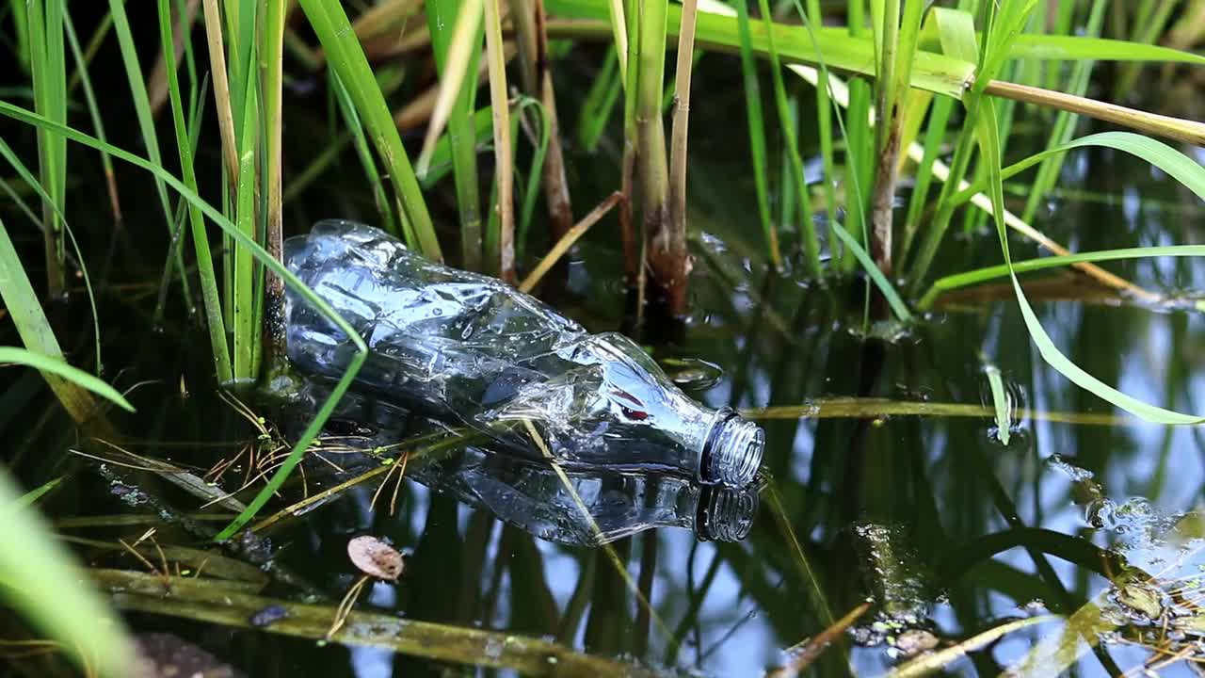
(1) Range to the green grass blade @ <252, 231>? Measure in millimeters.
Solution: Somewhere near 571 mm.
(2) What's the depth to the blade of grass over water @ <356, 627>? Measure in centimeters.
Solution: The blade of grass over water @ <356, 627> sits about 49.1 cm away.
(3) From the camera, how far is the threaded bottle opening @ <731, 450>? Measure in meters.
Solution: The threaded bottle opening @ <731, 450> sits about 0.548 m away.
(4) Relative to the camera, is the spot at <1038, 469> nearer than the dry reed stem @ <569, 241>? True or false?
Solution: true
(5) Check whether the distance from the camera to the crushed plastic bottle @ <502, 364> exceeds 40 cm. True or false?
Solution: true
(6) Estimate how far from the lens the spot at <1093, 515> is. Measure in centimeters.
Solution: About 55.6 cm.
